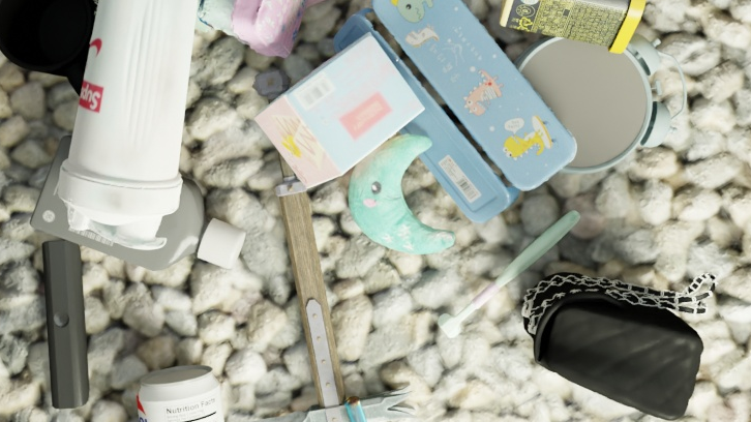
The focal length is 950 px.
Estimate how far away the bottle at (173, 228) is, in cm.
81.8
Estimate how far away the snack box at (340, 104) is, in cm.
77.3
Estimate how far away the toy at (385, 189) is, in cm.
80.6
